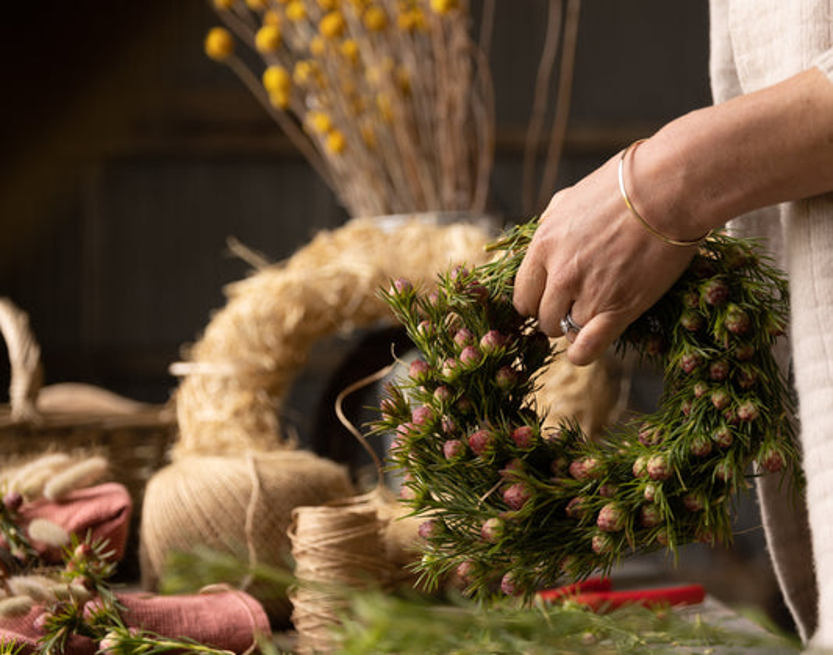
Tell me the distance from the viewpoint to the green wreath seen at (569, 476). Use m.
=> about 0.809m
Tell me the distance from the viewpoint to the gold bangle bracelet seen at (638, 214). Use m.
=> about 0.766m
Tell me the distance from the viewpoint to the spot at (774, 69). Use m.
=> about 0.817m
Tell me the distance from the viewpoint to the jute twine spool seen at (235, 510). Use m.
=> about 1.024m
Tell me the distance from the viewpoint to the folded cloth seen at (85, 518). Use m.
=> about 0.986m
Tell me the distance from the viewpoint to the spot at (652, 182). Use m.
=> about 0.762m
